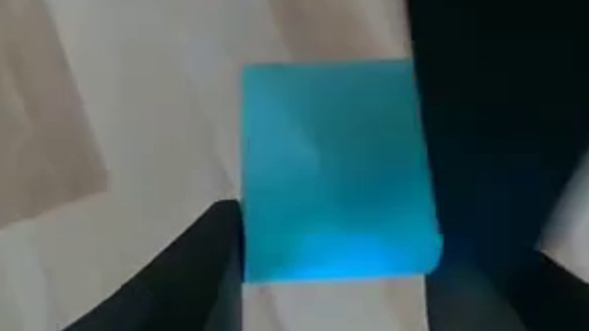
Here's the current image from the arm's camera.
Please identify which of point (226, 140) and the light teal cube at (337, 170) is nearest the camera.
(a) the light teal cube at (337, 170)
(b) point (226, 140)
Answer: (a) the light teal cube at (337, 170)
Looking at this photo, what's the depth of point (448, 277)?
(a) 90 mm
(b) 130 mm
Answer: (a) 90 mm
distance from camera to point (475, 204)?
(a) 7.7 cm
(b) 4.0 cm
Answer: (a) 7.7 cm
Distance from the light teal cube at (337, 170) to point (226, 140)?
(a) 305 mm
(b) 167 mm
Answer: (b) 167 mm
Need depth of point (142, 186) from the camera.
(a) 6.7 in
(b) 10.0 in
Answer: (b) 10.0 in
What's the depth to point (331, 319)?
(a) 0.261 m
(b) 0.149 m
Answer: (a) 0.261 m
